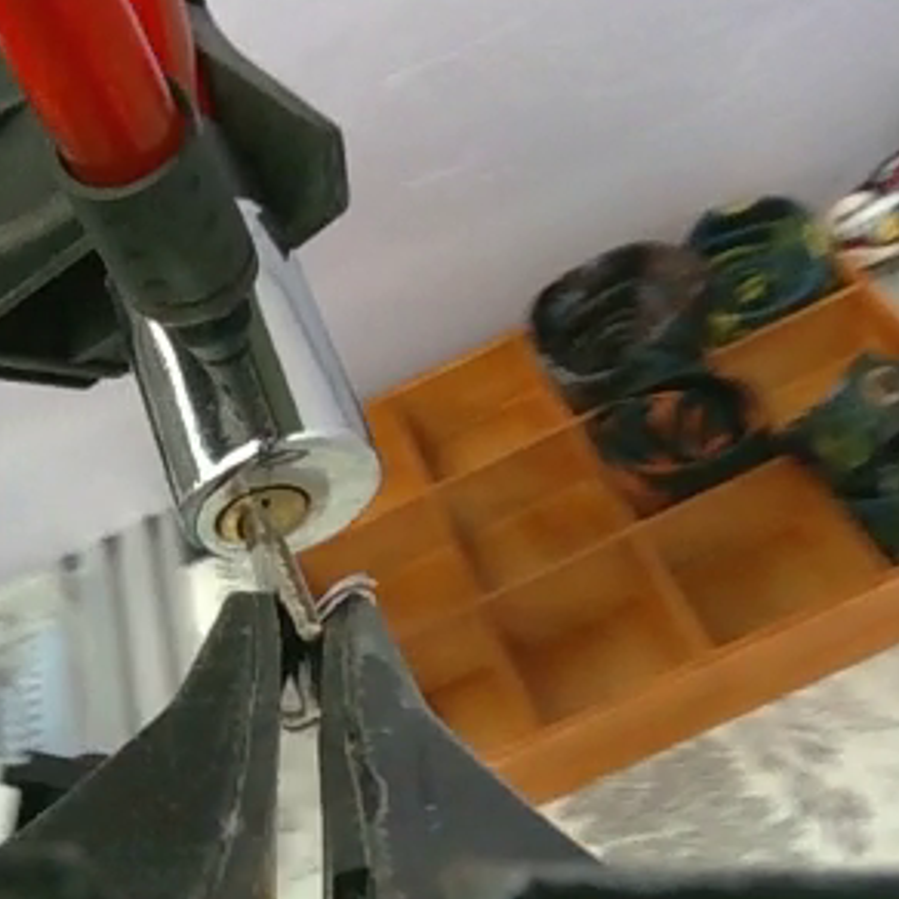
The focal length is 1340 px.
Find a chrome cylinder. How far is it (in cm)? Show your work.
Location: (250, 401)
Opposite edges: (149, 417), (336, 354)
Span in the image = √((336 - 149)² + (417 - 354)²) = 197 px
True span ≈ 2.3 cm
Depth = focal length × true span / span in the image = 1340 × 2.3 / 197 = 15.6 cm
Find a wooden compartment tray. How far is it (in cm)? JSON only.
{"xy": [604, 623], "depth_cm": 65.3}
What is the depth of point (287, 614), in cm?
13.6
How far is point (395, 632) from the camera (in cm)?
67.1
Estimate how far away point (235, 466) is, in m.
0.144
